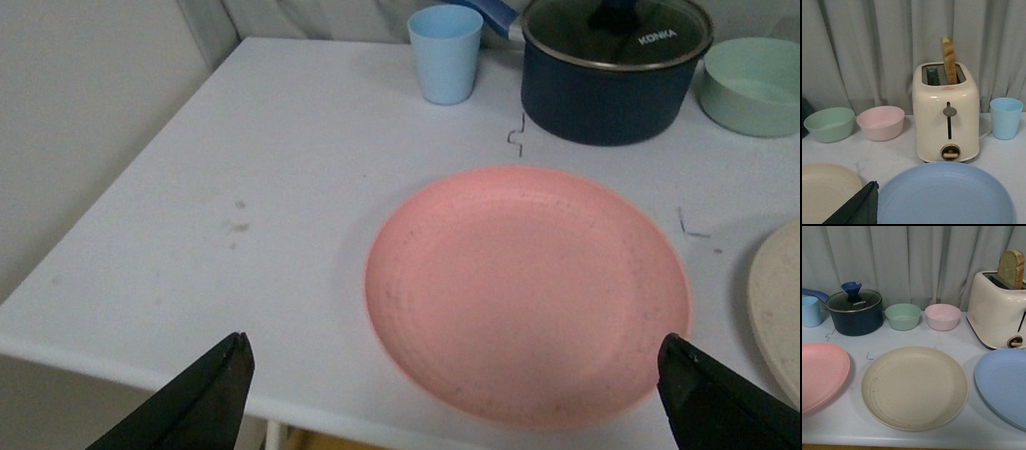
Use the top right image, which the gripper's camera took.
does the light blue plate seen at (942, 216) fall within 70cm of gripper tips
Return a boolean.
True
